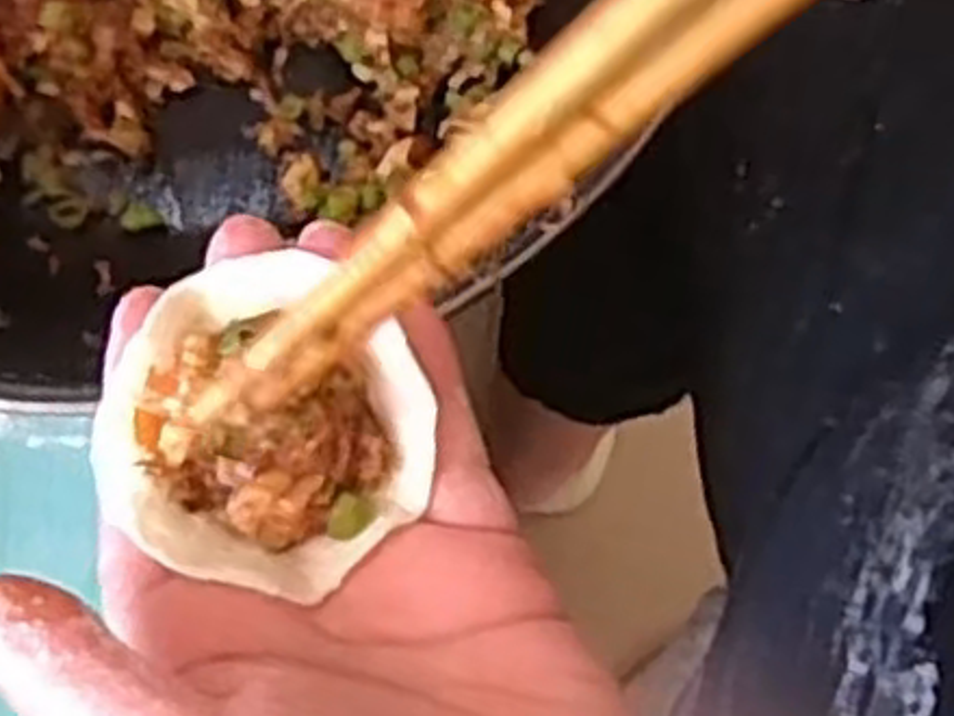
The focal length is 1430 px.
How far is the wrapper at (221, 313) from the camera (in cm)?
24.5
